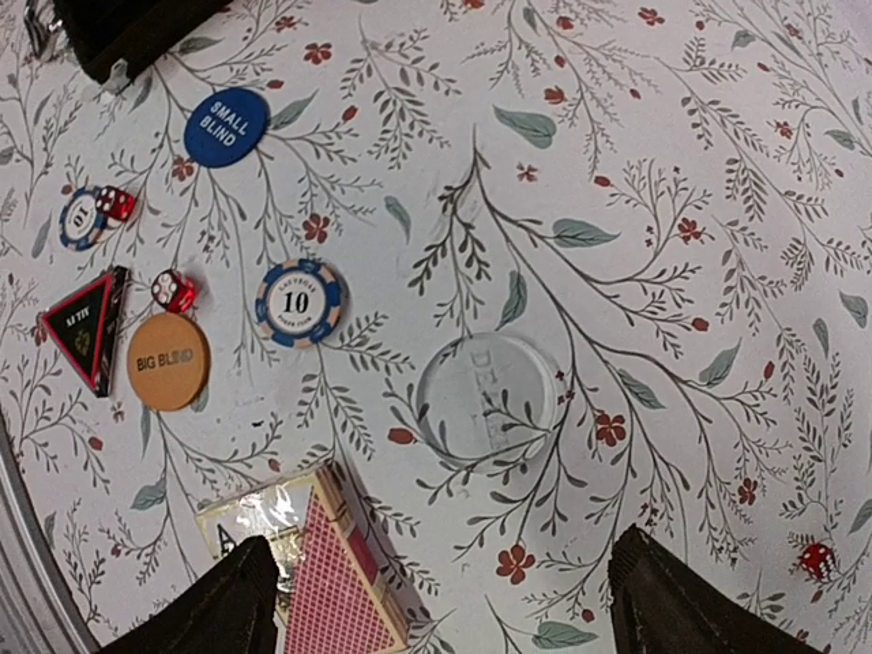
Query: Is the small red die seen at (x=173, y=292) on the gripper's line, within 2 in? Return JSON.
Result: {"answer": false}
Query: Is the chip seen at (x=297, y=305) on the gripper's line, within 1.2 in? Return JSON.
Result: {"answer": false}
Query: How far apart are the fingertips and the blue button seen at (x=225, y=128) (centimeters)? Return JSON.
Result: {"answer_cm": 22.4}
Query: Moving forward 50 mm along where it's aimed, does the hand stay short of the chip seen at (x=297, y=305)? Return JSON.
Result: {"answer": true}
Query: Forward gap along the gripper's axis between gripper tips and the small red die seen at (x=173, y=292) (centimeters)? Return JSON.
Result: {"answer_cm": 11.8}
